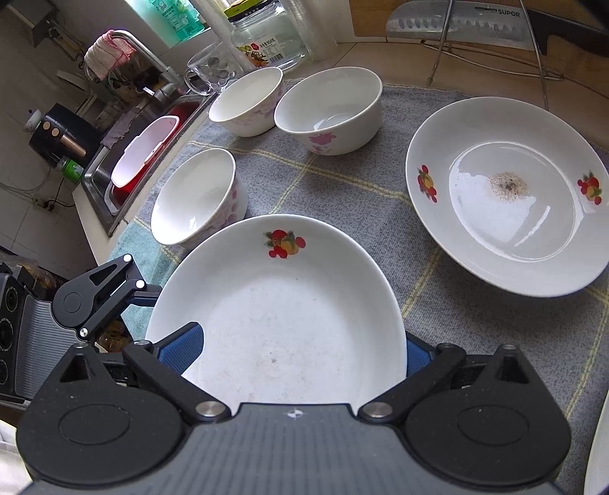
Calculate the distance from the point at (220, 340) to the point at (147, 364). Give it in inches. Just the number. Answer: 3.8
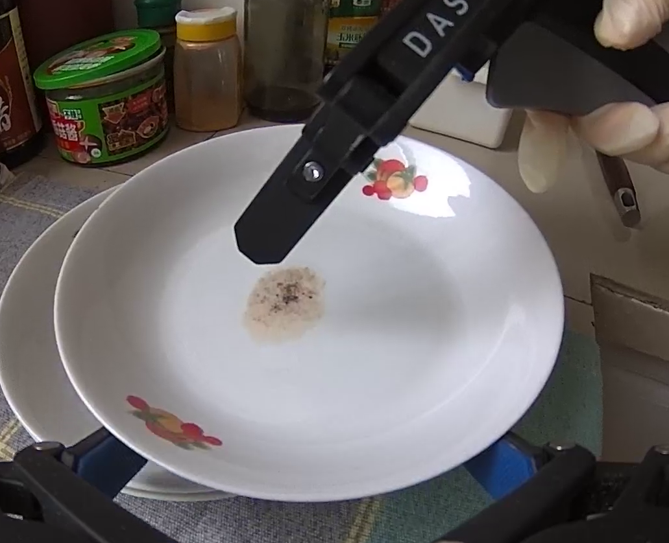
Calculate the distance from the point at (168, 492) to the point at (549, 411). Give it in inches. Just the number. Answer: 6.7
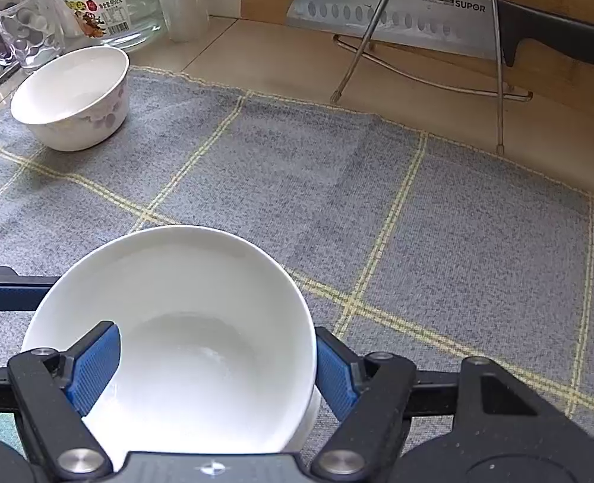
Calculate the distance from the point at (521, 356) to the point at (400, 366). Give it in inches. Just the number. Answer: 6.9
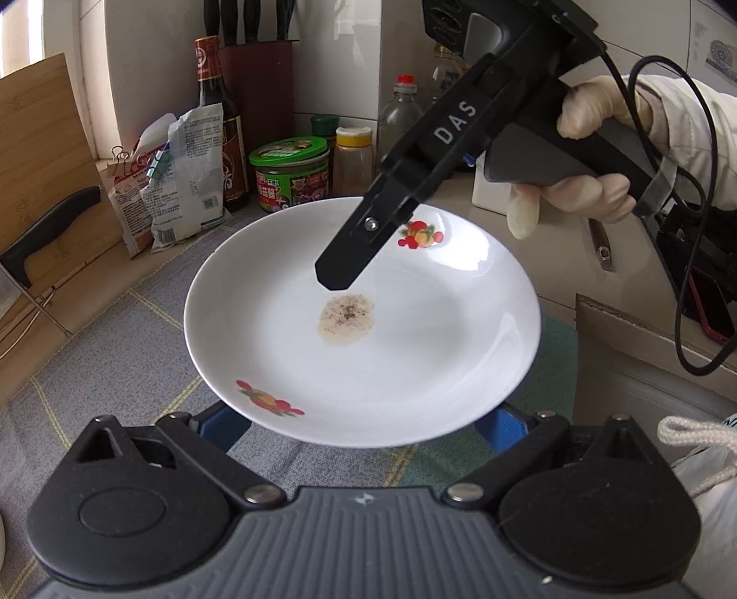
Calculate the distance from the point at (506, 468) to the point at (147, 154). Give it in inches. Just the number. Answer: 18.1
